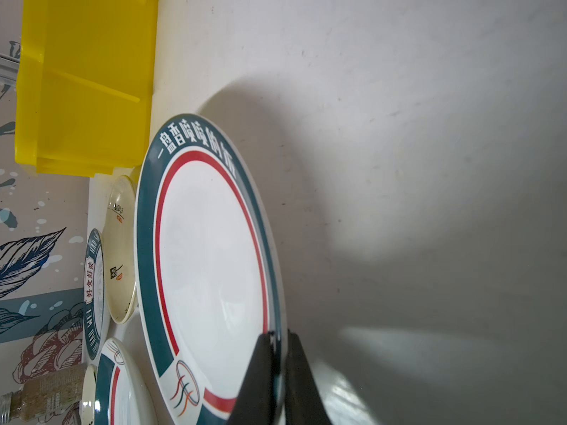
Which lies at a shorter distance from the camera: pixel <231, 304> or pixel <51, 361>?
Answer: pixel <231, 304>
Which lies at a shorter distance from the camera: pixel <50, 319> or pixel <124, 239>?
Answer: pixel <124, 239>
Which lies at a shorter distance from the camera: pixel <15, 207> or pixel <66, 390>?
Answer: pixel <66, 390>
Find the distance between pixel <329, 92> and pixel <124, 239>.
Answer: 31.7 centimetres
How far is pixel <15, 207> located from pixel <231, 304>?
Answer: 68.4 centimetres
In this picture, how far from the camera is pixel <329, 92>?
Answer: 9.4 centimetres
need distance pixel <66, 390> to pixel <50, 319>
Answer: 19.1 centimetres
